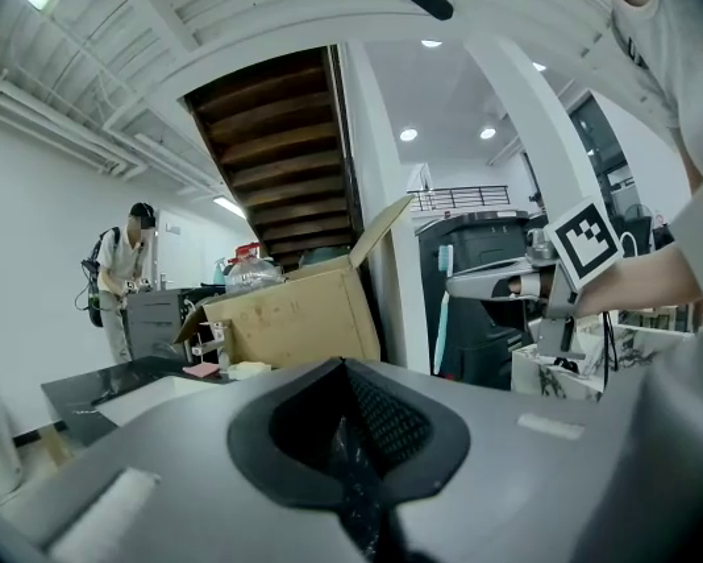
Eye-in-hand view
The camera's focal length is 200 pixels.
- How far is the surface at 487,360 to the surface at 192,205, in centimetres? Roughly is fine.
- Close to 375 cm.
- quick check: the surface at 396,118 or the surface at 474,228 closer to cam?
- The surface at 474,228, it seems.
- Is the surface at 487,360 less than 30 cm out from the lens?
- Nope
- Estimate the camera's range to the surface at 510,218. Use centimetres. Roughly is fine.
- Its depth is about 74 cm.
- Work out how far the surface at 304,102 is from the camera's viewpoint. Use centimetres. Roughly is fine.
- Somewhere near 121 cm.
